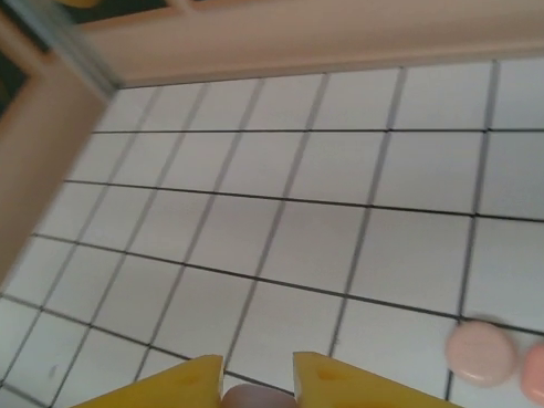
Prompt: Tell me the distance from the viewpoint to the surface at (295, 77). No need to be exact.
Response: 61 cm

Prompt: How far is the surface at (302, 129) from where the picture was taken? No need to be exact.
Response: 56 cm

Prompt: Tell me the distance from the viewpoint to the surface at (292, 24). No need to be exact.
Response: 59 cm

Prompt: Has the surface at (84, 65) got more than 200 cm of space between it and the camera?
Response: no

